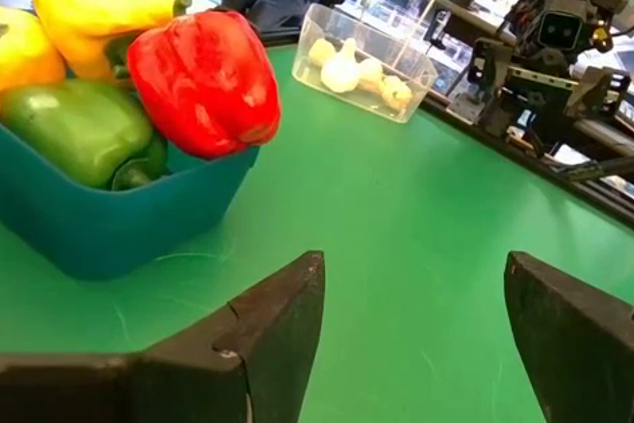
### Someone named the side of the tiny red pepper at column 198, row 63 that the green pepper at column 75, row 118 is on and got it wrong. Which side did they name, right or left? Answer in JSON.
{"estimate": "right"}

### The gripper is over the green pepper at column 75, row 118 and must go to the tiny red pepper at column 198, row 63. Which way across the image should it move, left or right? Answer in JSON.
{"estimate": "right"}

